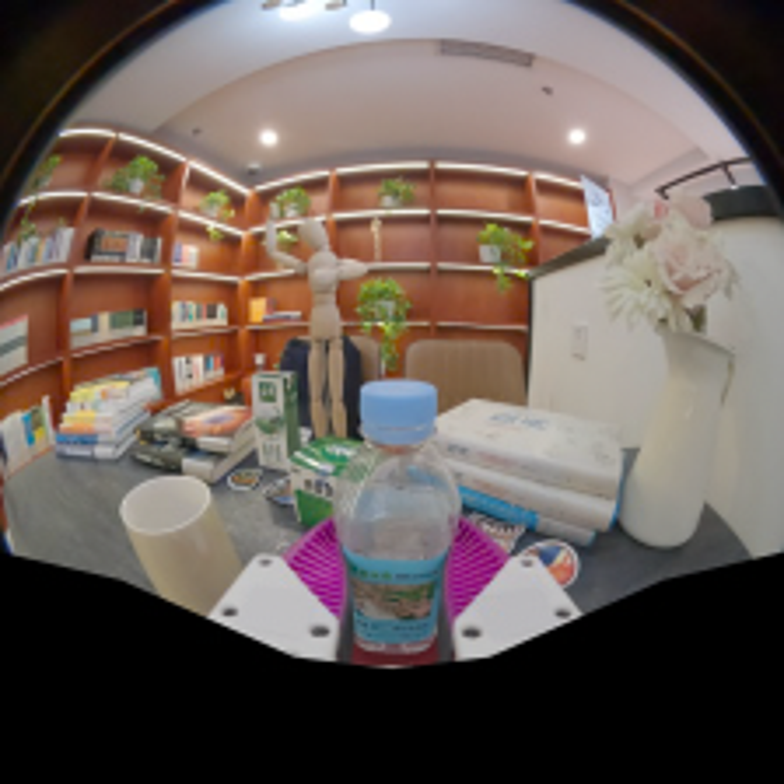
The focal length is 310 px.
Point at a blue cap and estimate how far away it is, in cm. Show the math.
Location: (400, 414)
Edges: (362, 411), (435, 411)
Size in the image = 435 - 362 = 73 px
True size ≈ 2.7 cm
Depth = focal length · true size / size in the image = 310 · 2.7 / 73 = 11.5 cm
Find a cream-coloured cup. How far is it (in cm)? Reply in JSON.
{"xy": [176, 540], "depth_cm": 13.3}
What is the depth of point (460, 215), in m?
1.983
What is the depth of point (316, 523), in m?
0.276
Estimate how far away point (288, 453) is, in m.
0.387
